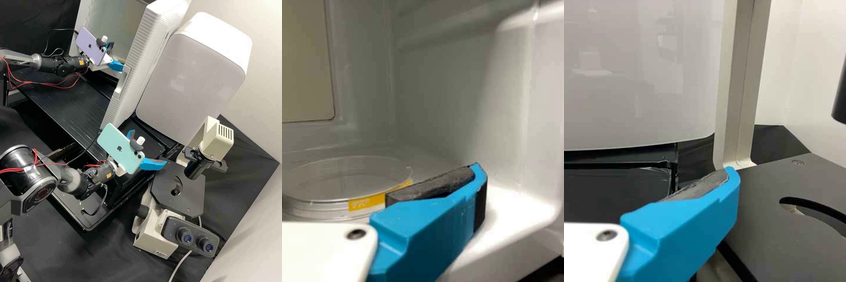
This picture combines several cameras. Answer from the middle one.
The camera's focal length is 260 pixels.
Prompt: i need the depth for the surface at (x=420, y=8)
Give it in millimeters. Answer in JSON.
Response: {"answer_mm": 261}

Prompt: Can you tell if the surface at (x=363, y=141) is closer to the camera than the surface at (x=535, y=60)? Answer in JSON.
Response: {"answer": false}

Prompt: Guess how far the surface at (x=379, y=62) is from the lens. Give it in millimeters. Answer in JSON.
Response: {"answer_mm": 340}

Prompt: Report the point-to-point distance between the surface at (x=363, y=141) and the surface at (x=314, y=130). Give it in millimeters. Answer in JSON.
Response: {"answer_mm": 61}

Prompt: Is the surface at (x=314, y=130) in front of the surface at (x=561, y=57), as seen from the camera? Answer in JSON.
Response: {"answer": false}

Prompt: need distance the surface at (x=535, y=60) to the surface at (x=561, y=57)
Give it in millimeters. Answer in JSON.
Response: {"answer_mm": 17}

